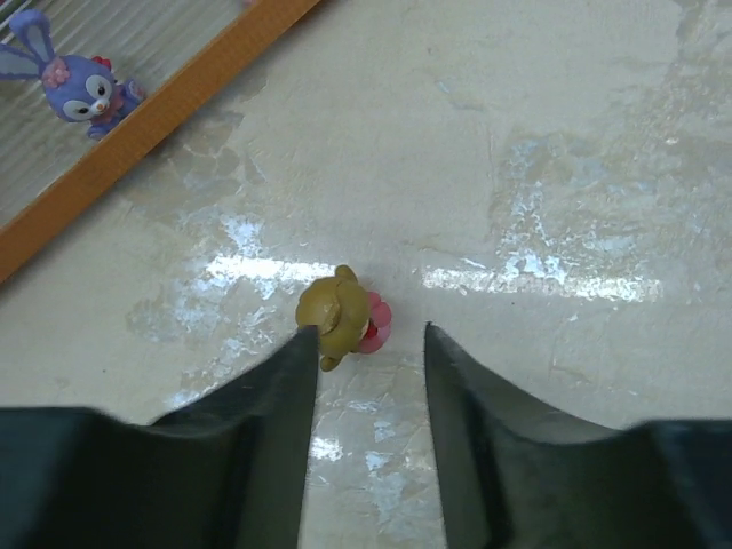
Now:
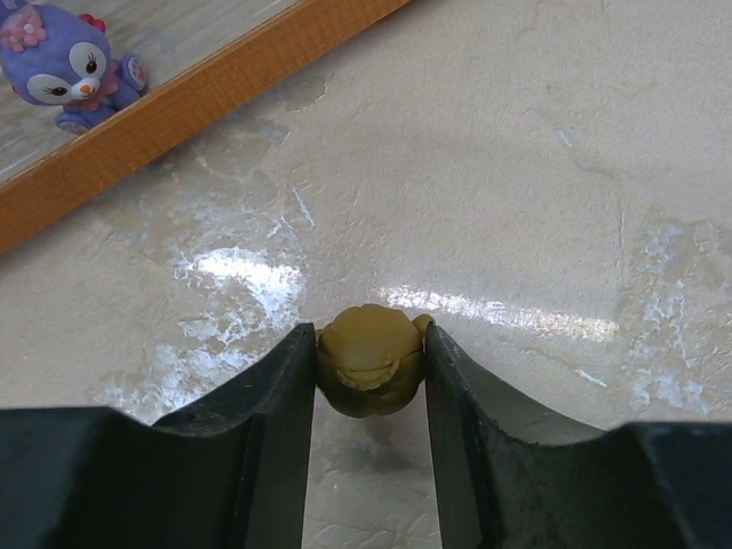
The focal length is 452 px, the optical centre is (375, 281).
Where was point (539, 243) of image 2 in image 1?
[428, 168]
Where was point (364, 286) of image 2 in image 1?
[304, 218]
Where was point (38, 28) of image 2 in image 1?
[64, 70]
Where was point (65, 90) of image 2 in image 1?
[87, 109]
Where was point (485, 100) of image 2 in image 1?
[382, 68]
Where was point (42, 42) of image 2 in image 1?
[68, 79]
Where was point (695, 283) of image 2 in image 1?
[550, 181]
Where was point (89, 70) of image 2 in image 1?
[100, 93]
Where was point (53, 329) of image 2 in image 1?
[101, 278]
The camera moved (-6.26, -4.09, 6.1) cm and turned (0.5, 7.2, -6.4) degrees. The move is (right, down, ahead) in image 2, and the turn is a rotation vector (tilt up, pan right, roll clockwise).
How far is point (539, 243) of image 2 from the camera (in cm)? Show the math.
In image 1: (428, 168)
Lens distortion: small
Without the rotation = (428, 168) rotated by (-0.5, -7.2, 6.4) degrees = (383, 176)
Disparity in x = 383 - 539 = -156 px
Pixels from centre = 383 - 375 = 8 px
Depth = (focal length × move right - pixels from centre × move ahead) / disparity = (452 × (-6.26) - 8 × 6.1) / (-156) = (-2829.52 - 48.8) / (-156) = -2878.32 / (-156) = 18.5 cm
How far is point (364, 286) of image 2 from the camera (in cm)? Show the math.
In image 1: (304, 218)
Lens distortion: small
Without the rotation = (304, 218) rotated by (-0.5, -7.2, 6.4) degrees = (252, 209)
Disparity in x = 252 - 364 = -112 px
Pixels from centre = 252 - 375 = -123 px
Depth = (focal length × move right - pixels from centre × move ahead) / disparity = (452 × (-6.26) - (-123) × 6.1) / (-112) = (-2829.52 - (-750.3)) / (-112) = -2079.22 / (-112) = 18.6 cm
